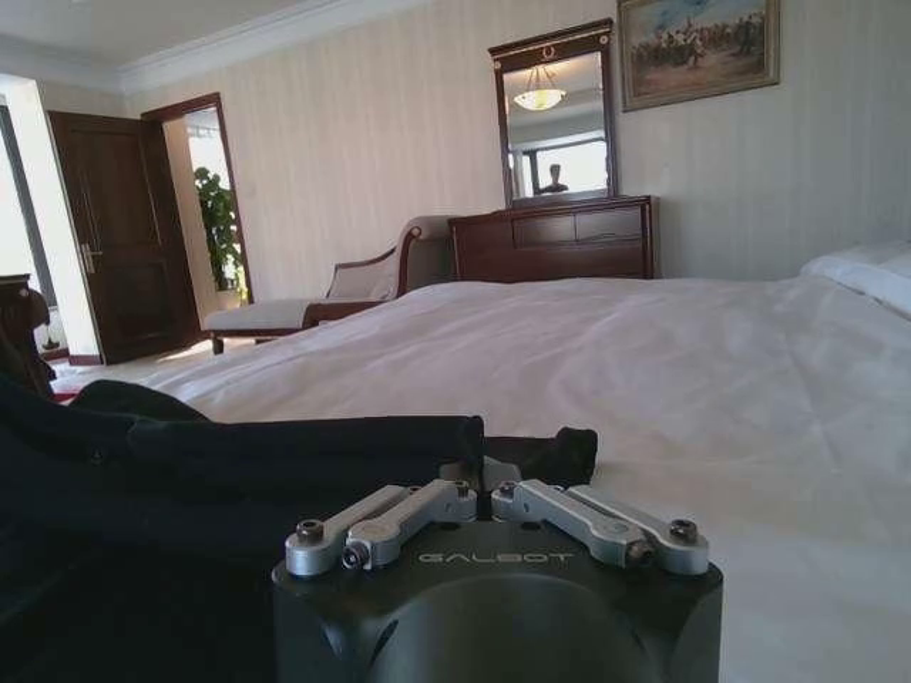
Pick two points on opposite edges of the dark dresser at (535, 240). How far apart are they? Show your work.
True span: about 113.0 cm
Endpoints: (455, 243), (654, 237)
Span in pixels = sqrt((654 - 455)^2 + (243 - 237)^2) = 199 px
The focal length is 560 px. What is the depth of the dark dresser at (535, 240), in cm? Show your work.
Depth = focal length * true span / span in pixels = 560 * 113.0 / 199 = 318.0 cm
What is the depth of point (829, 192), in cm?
292.9
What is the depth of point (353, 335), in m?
1.020
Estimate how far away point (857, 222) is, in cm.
290.2
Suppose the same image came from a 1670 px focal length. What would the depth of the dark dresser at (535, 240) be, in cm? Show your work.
Depth = focal length * true span / span in pixels = 1670 * 113.0 / 199 = 948.3 cm
